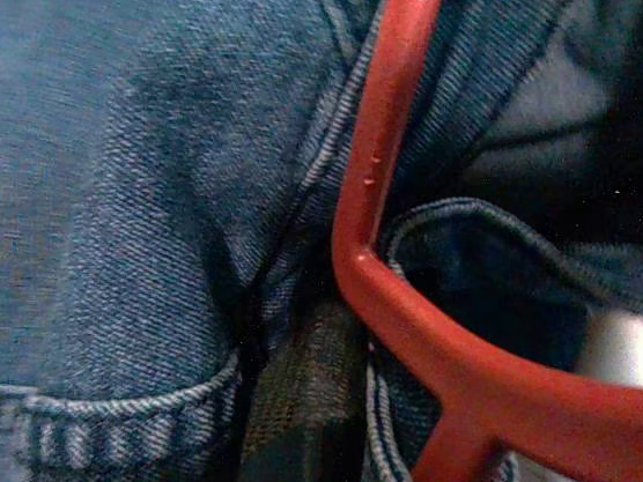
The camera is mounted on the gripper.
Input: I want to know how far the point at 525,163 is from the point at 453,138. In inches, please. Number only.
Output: 0.5
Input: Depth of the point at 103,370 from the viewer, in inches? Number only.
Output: 2.6
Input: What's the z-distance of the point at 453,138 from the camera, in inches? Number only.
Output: 3.2
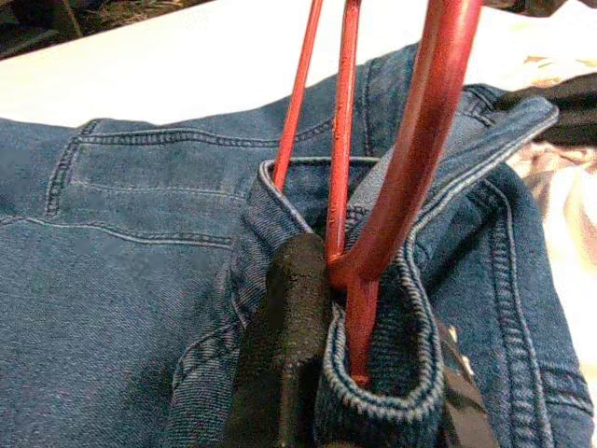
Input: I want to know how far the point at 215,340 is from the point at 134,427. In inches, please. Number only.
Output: 1.9
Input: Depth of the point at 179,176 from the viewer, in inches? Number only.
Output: 8.5
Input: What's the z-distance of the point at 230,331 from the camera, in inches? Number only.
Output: 4.4
